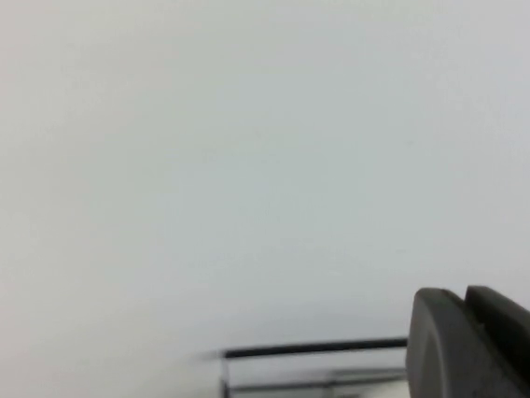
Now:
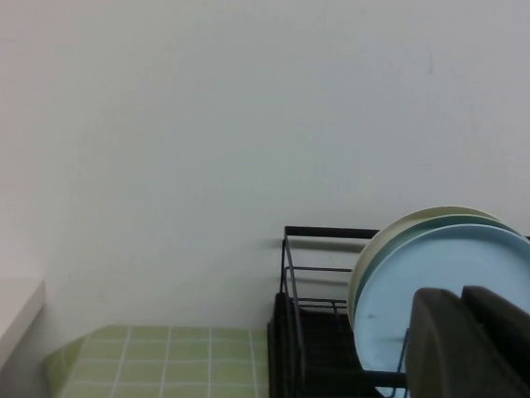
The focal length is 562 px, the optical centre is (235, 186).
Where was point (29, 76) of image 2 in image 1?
out of view
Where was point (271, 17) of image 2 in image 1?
[172, 110]
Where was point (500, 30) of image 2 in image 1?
[493, 104]
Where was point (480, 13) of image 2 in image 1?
[466, 85]
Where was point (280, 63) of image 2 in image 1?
[193, 167]
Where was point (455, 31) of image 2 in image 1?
[432, 110]
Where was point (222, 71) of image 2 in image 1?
[112, 183]
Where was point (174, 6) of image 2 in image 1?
[25, 105]
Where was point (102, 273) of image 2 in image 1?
out of view
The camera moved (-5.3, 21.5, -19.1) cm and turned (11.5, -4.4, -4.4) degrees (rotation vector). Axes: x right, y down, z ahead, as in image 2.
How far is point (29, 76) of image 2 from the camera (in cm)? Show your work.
Same point in image 1: out of view, so can't triangulate
Estimated depth ≈ 64.9 cm
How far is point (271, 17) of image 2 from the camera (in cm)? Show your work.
Same point in image 1: (172, 110)
Lens distortion: small
Without the rotation = (172, 110) rotated by (-11.5, 4.4, 4.4) degrees = (217, 220)
Disparity in y = 220 - 17 = 203 px
Pixels from centre = 220 - 186 = 34 px
Depth = (focal length * move down - pixels from centre * move ahead) / disparity = (562 * 21.5 - 34 * (-19.1)) / 203 = (12083 - (-649.4)) / 203 = 12732.4 / 203 = 62.7 cm
